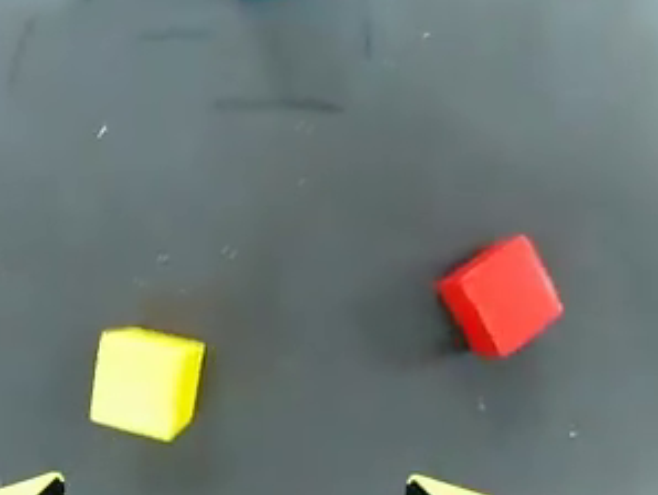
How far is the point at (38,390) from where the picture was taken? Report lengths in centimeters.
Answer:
Looks like 16.2 cm.
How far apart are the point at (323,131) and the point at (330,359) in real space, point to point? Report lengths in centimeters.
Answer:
Roughly 8.7 cm.
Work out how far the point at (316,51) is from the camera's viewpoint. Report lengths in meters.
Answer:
It's about 0.184 m away.
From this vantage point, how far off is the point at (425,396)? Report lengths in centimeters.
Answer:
It's 17.1 cm away.
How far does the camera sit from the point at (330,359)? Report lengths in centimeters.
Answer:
17.0 cm from the camera.
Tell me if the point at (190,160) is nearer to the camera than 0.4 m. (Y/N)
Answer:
Y
